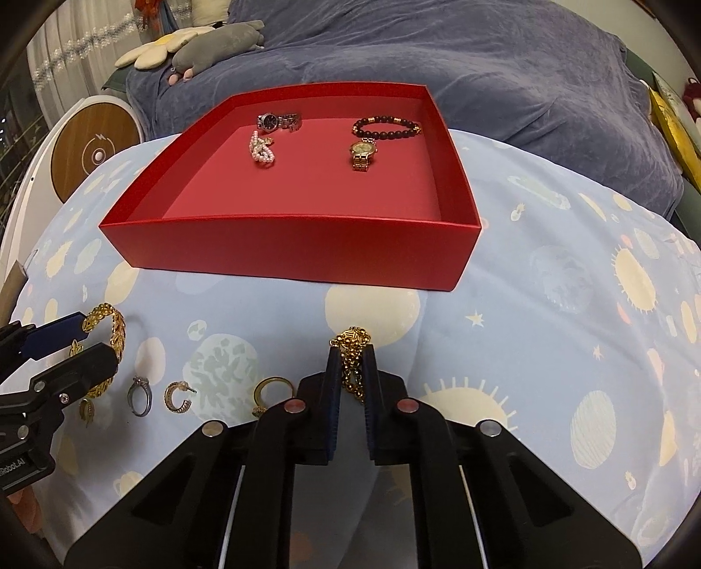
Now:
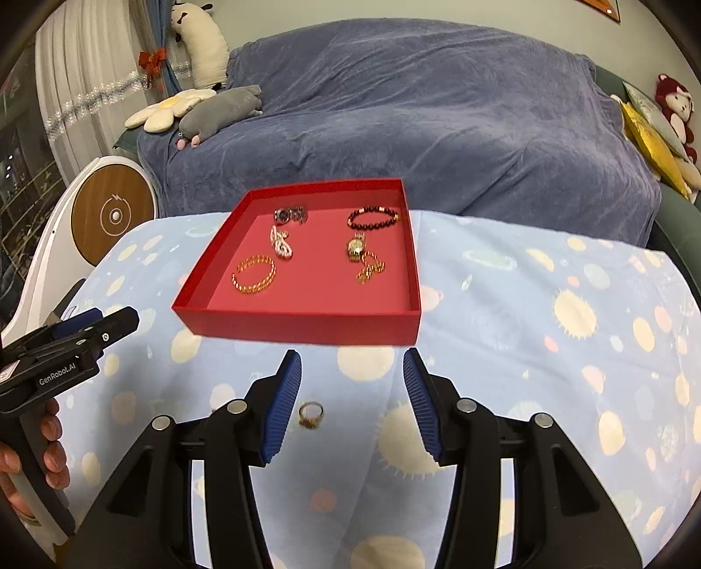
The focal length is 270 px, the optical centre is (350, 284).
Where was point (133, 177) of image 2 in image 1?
[120, 115]
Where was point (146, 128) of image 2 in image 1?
[136, 65]
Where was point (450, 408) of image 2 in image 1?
on the gripper
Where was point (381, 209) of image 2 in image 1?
[397, 120]
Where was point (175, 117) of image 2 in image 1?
[169, 52]
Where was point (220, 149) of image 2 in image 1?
[213, 80]
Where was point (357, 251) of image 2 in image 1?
[364, 154]
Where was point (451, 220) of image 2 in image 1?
[485, 142]
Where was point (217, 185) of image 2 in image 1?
hidden
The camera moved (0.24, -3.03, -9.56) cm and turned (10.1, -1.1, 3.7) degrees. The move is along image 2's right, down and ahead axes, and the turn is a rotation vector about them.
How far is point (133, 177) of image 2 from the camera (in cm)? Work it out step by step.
Same point in image 1: (120, 115)
Lens distortion: too large to triangulate
Depth by eye ≈ 82.2 cm
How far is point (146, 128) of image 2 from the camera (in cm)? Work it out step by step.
Same point in image 1: (136, 65)
Lens distortion: too large to triangulate
Depth by eye ≈ 81.3 cm
